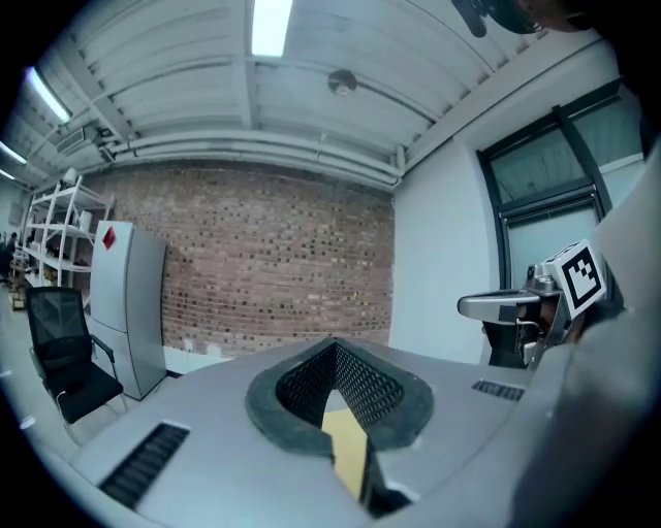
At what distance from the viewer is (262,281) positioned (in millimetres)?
1429

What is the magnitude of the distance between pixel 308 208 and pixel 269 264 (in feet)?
2.352

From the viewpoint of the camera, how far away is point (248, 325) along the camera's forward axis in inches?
53.09

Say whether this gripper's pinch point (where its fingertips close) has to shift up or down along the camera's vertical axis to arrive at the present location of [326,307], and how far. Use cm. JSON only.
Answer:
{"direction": "down", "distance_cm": 42.1}

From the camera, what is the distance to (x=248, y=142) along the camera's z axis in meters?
1.182

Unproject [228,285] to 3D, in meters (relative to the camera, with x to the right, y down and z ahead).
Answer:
(-0.983, 0.219, 1.330)

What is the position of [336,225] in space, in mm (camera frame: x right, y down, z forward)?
(53, -412, 1693)

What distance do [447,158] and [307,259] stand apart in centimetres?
174.8

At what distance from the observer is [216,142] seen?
1.097m

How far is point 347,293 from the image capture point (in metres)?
1.659

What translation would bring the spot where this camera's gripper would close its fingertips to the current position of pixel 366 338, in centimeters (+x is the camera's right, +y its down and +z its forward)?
(39.2, 82.9, 155.7)

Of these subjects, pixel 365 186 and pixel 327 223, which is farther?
pixel 365 186

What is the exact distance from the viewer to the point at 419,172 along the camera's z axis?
1.509 metres

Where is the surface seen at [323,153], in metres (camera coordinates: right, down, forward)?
(-0.077, -1.107, 1.384)

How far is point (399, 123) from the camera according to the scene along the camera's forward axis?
120.1 centimetres

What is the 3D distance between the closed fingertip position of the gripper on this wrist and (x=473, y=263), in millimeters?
1353

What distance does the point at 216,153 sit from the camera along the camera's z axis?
121.1cm

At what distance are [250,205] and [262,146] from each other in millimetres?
600

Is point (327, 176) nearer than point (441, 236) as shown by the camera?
No

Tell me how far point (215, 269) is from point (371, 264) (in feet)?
5.417

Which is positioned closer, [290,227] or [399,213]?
[290,227]

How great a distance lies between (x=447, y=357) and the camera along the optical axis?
1.015 metres

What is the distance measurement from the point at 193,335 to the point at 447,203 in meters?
2.754

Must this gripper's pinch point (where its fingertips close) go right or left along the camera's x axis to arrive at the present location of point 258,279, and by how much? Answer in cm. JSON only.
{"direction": "left", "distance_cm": 70.7}

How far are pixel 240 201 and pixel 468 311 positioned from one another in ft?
5.961
